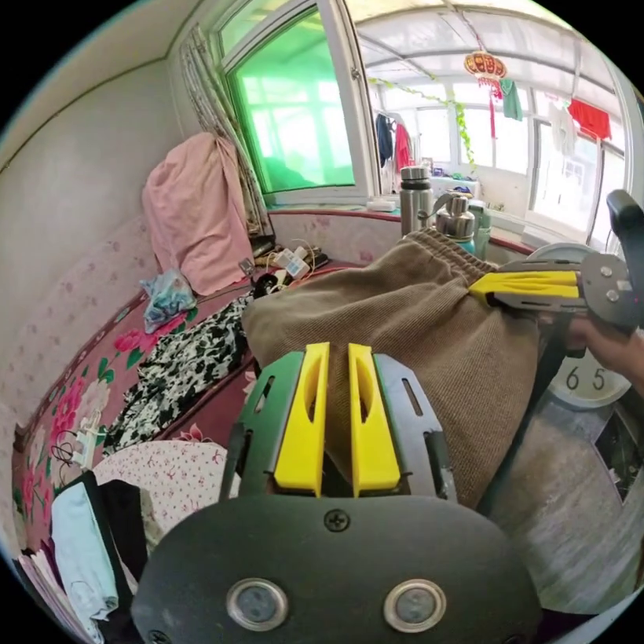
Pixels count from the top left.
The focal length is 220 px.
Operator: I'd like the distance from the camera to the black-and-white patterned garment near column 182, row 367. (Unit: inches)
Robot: Maybe 26.7 in.
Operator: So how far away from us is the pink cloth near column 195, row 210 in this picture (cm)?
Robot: 103.8 cm, roughly.
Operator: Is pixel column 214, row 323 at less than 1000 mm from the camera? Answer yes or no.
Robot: Yes.
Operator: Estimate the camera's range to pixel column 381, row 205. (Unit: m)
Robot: It's roughly 0.721 m from the lens.
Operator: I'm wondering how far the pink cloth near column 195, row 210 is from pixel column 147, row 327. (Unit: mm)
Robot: approx 660 mm
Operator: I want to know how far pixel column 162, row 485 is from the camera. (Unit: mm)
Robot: Maybe 339 mm.
